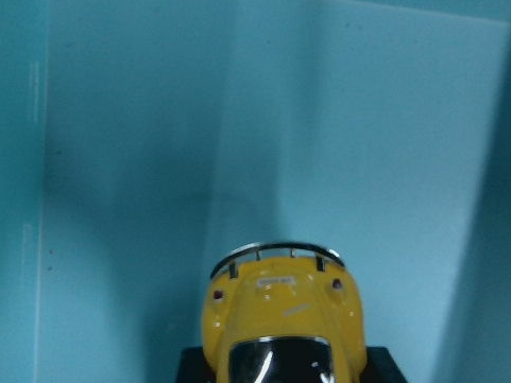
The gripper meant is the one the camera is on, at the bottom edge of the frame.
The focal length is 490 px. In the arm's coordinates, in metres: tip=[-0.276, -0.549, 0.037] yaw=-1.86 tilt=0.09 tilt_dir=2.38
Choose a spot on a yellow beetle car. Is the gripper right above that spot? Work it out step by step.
Yellow beetle car: pixel (284, 346)
Going straight down, the gripper lands at: (282, 330)
Gap right in the picture ≈ -0.001 m
Gap up in the picture ≈ 0.029 m, ignoring height (the point only appears below the landing spot because of the viewpoint)
Picture right, in the arm's axes = (cos(yaw), sin(yaw)) = (cos(-1.86), sin(-1.86)) = (-0.285, -0.958)
Picture up, in the arm's axes = (-sin(yaw), cos(yaw)) = (0.958, -0.285)
Move = gap right · picture right + gap up · picture up = -0.001 · (-0.285, -0.958) + 0.029 · (0.958, -0.285) = (0.028, -0.007) m
Target = tip + move = (-0.276, -0.549) + (0.028, -0.007) = (-0.248, -0.556) m
Distance to move = √(0.028² + (-0.007)²) = 0.029 m
Lined up (within 0.02 m)? 0.029 ≥ 0.02, so no
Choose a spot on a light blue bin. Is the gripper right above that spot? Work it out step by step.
Light blue bin: pixel (129, 112)
Going straight down, the gripper lands at: (282, 330)
Gap right in the picture ≈ -0.055 m
Gap up in the picture ≈ 0.086 m
Picture right, in the arm's axes = (cos(yaw), sin(yaw)) = (cos(-1.86), sin(-1.86)) = (-0.285, -0.958)
Picture up, in the arm's axes = (-sin(yaw), cos(yaw)) = (0.958, -0.285)
Move = gap right · picture right + gap up · picture up = -0.055 · (-0.285, -0.958) + 0.086 · (0.958, -0.285) = (0.098, 0.028) m
Target = tip + move = (-0.276, -0.549) + (0.098, 0.028) = (-0.178, -0.521) m
Distance to move = √(0.098² + 0.028²) = 0.102 m
Lined up (within 0.02 m)? 0.102 ≥ 0.02, so no
